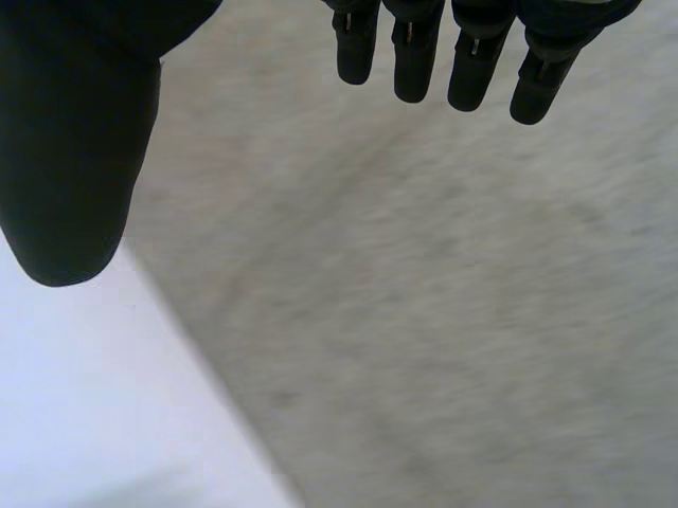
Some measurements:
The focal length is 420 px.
Of the surface at (50, 383) and the surface at (236, 415), the lower depth value goes to the surface at (50, 383).
Of the surface at (378, 57) and the surface at (650, 267), the lower depth value goes to the surface at (650, 267).
Of the surface at (53, 425) and the surface at (435, 77), the lower depth value goes to the surface at (53, 425).
